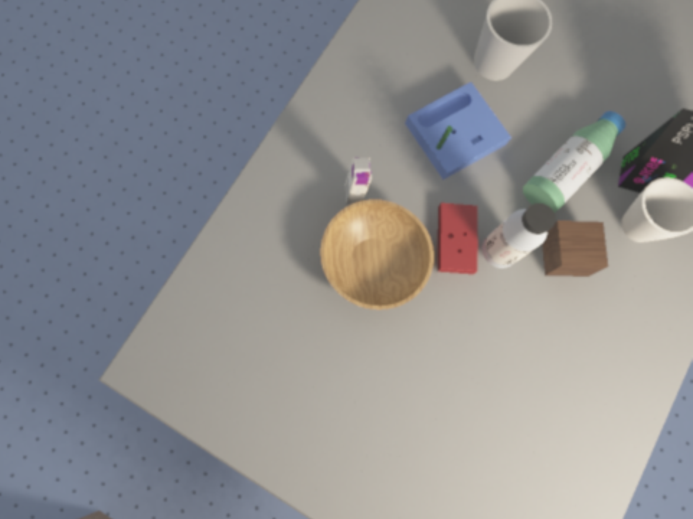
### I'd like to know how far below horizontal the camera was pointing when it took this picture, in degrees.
75°

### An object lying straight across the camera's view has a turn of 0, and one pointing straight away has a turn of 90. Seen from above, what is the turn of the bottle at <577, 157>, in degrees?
46°

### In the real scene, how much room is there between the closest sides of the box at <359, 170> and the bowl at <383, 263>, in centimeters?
0.7 centimetres

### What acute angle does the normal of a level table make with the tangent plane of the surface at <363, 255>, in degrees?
90°

